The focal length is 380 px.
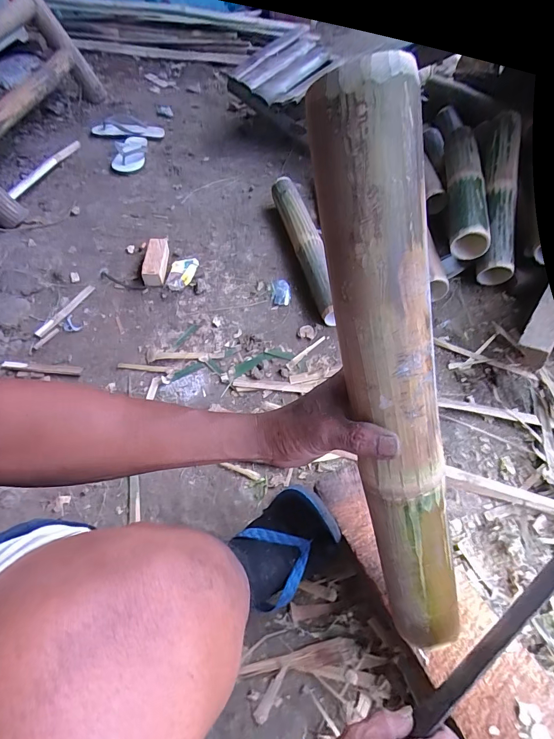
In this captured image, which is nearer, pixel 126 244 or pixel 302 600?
pixel 302 600

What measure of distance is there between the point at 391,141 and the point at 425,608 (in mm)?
380

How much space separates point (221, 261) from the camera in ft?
3.341

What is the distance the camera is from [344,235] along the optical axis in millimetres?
239

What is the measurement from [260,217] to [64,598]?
1.116 metres

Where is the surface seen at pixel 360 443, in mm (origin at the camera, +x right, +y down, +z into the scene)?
(60, 53, 271)

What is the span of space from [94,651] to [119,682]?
0.012 meters

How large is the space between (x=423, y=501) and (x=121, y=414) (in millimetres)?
251

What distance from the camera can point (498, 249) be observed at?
2.816 ft

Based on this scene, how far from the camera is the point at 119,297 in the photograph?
37.57 inches

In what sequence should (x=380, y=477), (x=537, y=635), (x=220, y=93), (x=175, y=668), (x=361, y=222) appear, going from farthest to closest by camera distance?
(x=220, y=93) > (x=537, y=635) > (x=380, y=477) > (x=361, y=222) > (x=175, y=668)

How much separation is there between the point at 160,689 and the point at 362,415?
0.675 feet

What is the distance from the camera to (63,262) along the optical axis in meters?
1.018

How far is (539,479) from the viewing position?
1.981ft

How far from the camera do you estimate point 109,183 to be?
1.337 metres

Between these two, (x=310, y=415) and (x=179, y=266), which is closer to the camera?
(x=310, y=415)

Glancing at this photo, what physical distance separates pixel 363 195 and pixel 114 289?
0.892 metres

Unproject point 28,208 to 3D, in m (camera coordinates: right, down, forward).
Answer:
(-0.792, -0.512, 1.198)

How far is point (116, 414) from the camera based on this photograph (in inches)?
11.82

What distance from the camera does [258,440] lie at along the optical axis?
31.5 cm

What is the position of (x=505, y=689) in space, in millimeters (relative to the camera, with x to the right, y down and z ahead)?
(227, 318, 373)

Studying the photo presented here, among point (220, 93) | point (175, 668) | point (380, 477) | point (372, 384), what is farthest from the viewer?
point (220, 93)

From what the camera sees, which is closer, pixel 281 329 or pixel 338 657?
pixel 338 657
